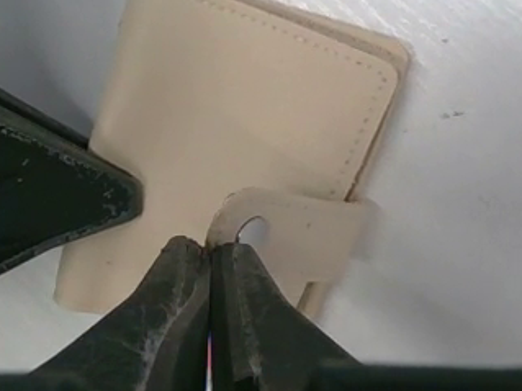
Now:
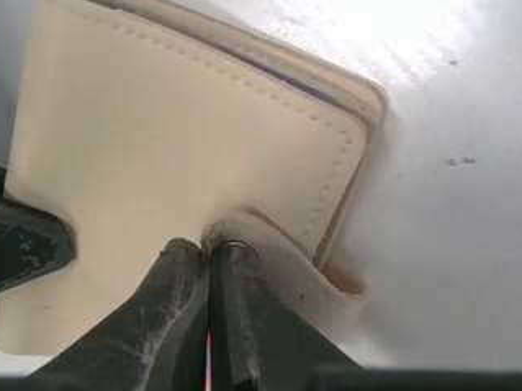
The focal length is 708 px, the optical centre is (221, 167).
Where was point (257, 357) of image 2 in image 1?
on the gripper
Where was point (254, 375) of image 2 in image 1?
on the gripper
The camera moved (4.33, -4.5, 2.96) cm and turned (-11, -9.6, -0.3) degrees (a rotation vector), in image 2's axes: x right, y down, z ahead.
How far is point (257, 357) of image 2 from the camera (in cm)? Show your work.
Match in image 1: it moves with the camera, so can't triangulate
Depth by eye ≈ 8.3 cm
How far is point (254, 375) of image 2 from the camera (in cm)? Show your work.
Match in image 1: it moves with the camera, so can't triangulate
Depth by eye ≈ 7.6 cm
